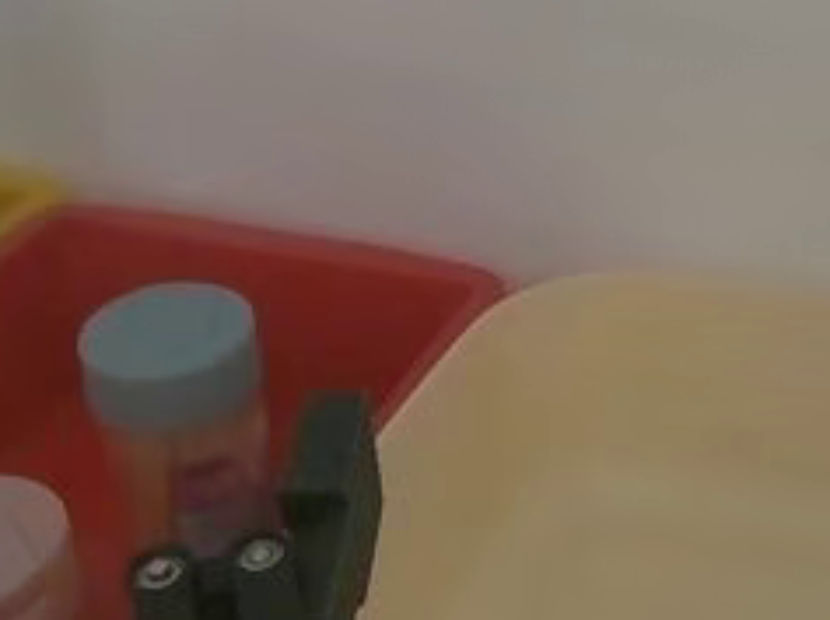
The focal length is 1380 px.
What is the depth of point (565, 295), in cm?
42.8
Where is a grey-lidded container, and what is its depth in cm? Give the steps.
Location: (173, 359)
Edge pixels: (103, 433), (265, 406)
Span in pixels = √((265 - 103)² + (433 - 406)²) = 164 px
True span ≈ 4.5 cm
Depth = focal length × true span / span in pixels = 1380 × 4.5 / 164 = 37.9 cm
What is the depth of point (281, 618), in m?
0.14
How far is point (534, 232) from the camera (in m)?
0.47
